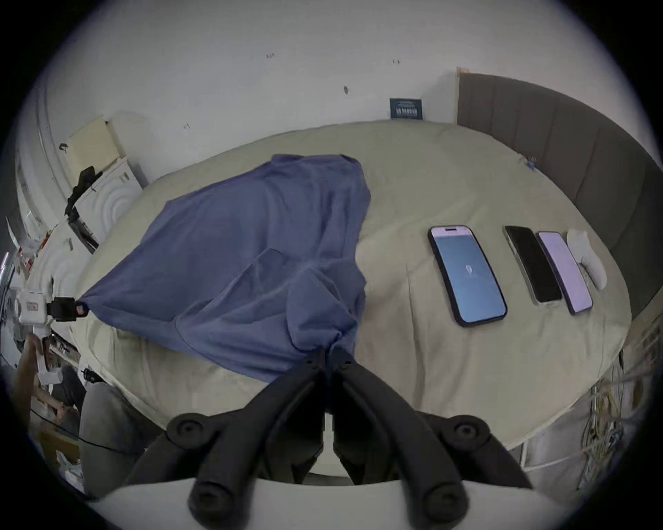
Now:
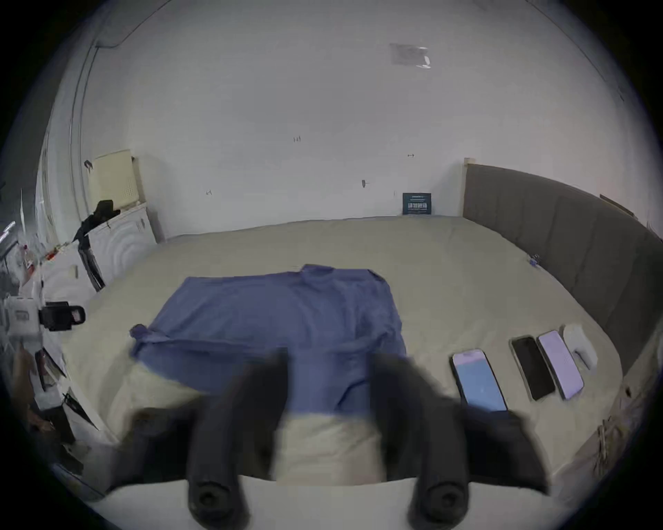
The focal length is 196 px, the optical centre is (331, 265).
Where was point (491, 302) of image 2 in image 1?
[480, 187]
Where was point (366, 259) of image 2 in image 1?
[342, 150]
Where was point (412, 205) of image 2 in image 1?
[401, 110]
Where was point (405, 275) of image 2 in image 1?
[383, 160]
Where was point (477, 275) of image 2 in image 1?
[465, 164]
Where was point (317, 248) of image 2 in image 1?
[293, 149]
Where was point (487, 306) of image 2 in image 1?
[475, 191]
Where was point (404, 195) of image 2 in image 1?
[391, 100]
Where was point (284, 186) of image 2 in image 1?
[260, 102]
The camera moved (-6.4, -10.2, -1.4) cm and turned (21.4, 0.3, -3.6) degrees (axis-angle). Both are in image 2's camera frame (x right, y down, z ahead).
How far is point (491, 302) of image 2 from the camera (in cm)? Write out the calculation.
Match in image 1: (480, 187)
Lens distortion: too large to triangulate
Depth ≈ 35.2 cm
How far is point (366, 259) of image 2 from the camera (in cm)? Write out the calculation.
Match in image 1: (342, 150)
Lens distortion: too large to triangulate
Depth ≈ 59.8 cm
